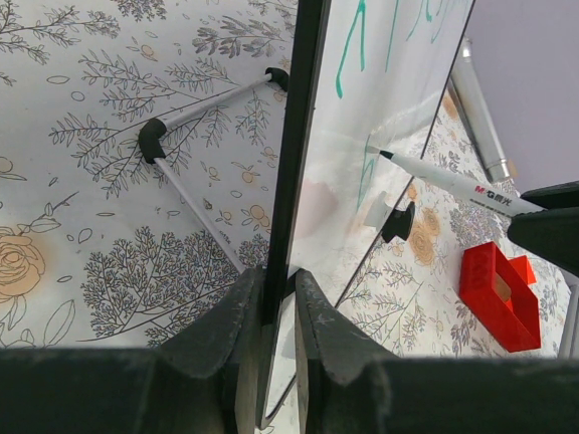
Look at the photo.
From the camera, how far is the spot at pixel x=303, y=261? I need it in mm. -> 142 mm
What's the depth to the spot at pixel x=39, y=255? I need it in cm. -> 17.6 cm
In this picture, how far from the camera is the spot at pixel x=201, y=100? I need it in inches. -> 10.8 in
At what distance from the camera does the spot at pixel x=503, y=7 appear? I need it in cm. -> 64.9 cm
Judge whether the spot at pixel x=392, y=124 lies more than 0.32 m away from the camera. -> No
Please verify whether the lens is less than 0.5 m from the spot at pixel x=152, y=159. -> Yes
